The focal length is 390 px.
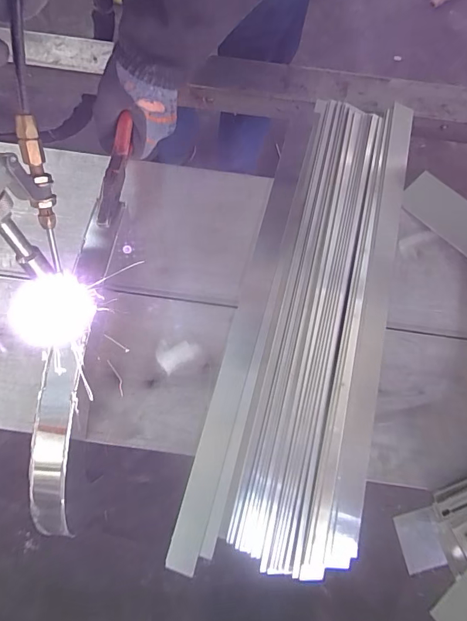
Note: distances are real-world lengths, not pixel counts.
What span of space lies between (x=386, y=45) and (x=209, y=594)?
63.74 inches

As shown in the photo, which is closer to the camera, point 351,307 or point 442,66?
point 351,307

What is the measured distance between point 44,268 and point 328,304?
0.270 metres

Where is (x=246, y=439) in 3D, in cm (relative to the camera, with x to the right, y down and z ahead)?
(1.2, 12.4, 39.9)

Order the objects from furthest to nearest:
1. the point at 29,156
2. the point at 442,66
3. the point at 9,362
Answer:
the point at 442,66 > the point at 9,362 > the point at 29,156

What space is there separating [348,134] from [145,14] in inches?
9.63

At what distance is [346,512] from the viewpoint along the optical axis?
39.3 centimetres

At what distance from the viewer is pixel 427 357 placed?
416 millimetres

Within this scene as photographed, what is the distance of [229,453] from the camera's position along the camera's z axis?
1.307 ft

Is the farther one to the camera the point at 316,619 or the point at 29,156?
the point at 316,619

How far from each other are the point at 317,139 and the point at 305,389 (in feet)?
0.907

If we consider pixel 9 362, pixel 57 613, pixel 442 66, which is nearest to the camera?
pixel 9 362

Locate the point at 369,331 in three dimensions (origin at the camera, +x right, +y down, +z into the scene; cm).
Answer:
(14.0, 2.0, 40.9)

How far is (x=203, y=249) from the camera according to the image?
42.0 centimetres

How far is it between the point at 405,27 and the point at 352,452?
1.358 metres

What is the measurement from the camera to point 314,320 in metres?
0.403

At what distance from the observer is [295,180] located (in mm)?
421

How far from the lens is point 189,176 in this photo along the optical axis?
0.422 m

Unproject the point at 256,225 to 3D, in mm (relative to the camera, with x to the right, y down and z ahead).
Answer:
(26, -96, 420)

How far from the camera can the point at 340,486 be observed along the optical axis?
15.55 inches

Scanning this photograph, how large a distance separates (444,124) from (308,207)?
13.34 inches

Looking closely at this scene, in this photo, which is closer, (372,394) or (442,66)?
(372,394)

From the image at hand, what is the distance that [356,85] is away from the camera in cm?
55.4
